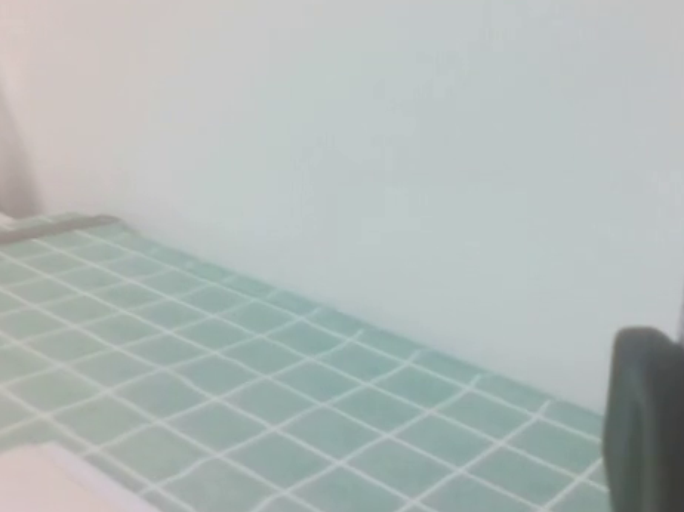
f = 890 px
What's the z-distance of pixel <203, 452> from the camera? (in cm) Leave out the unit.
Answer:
47.3
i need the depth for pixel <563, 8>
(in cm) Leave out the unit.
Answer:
48.2
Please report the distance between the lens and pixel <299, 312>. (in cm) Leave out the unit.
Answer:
66.3
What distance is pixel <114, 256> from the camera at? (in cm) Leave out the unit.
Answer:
75.2
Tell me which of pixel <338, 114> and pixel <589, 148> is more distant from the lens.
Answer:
pixel <338, 114>
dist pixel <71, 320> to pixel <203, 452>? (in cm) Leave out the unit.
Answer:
19.5
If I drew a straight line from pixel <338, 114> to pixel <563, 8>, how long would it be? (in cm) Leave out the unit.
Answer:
18.0
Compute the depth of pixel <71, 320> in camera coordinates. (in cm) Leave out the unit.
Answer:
62.1
